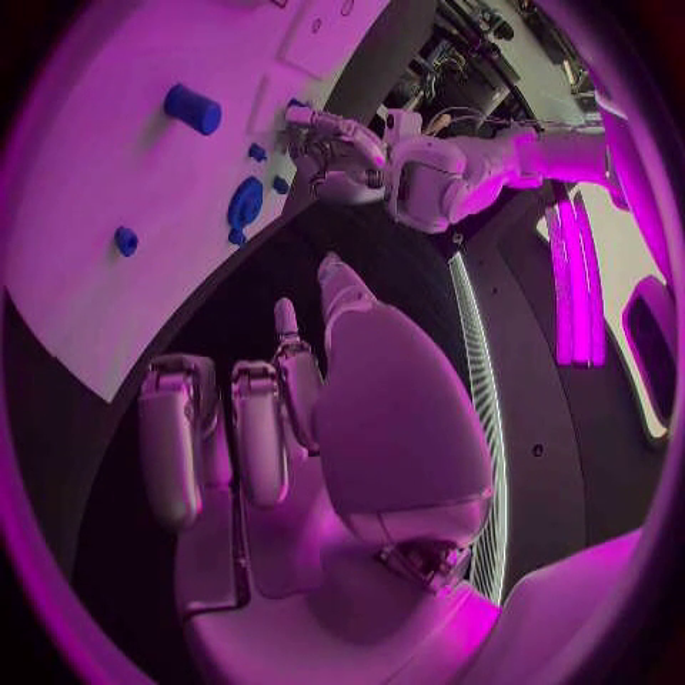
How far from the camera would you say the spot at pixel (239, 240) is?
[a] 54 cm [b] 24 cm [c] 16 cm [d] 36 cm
[b] 24 cm

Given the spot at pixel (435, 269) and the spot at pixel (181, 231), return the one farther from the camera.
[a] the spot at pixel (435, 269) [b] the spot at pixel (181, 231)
[a] the spot at pixel (435, 269)

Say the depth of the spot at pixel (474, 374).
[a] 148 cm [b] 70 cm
[a] 148 cm

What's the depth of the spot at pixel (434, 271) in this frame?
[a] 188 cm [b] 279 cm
[a] 188 cm

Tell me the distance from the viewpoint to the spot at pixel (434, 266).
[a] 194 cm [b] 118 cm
[a] 194 cm

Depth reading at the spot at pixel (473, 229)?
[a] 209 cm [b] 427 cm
[a] 209 cm

